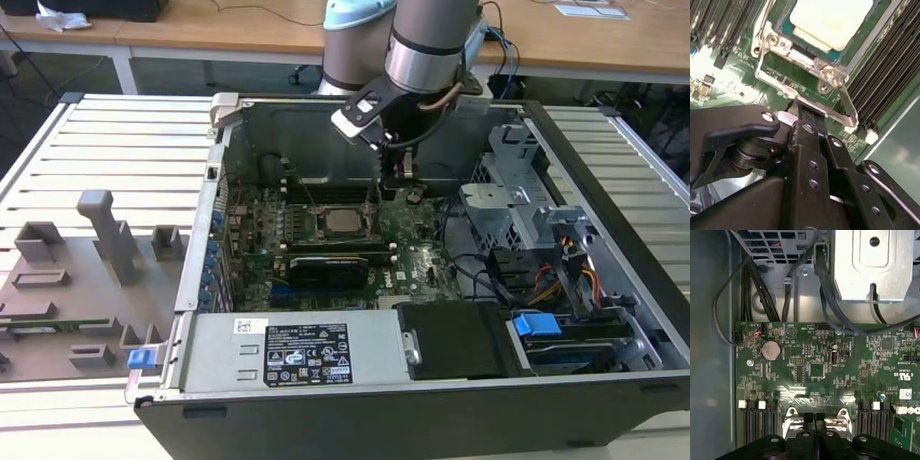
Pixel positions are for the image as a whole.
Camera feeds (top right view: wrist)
<question>How far does the camera sit from the point at (x=784, y=119)? [centimetres] A rough figure will do. Format: JSON</question>
<answer>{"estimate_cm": 14}</answer>
<question>Along the viewing direction, how far away is the thin metal locking lever near (x=848, y=104)? [centimetres] A rough figure will do. Format: JSON</question>
<answer>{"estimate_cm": 20}</answer>
<question>which is deeper the point at (x=832, y=175) or the cpu cover near (x=805, y=56)
Format: JSON</question>
<answer>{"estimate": "cpu cover near (x=805, y=56)"}</answer>
<question>When you look at this picture and think about how far things are from the camera, which would you say is nearer, the point at (x=892, y=133) or the point at (x=831, y=51)? Format: JSON</question>
<answer>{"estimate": "point at (x=831, y=51)"}</answer>
<question>What depth would a depth sensor at the camera report for the point at (x=875, y=5)? [centimetres] A rough figure will do. Format: JSON</question>
<answer>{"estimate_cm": 18}</answer>
<question>Depth estimate for the point at (x=761, y=50), please. [centimetres] A rough figure will do. Format: JSON</question>
<answer>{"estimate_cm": 18}</answer>
